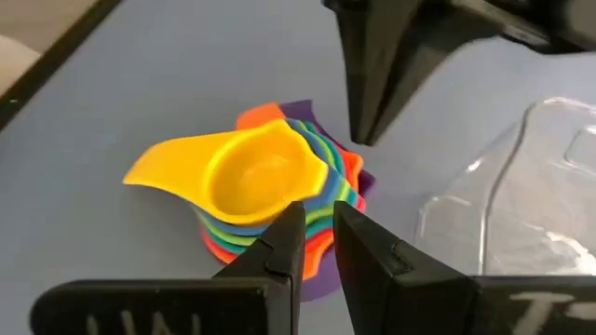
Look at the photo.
Q: distance between point (420, 50) and point (575, 118)? I need it in metres. Roughly is fine.
=> about 0.24 metres
please estimate depth for point (455, 186)
I need it in metres. Roughly is fine.
=> about 0.21 metres
Any idea how far point (201, 25) is from point (413, 164)? I need it in metres. Roughly is fine.
=> about 0.19 metres
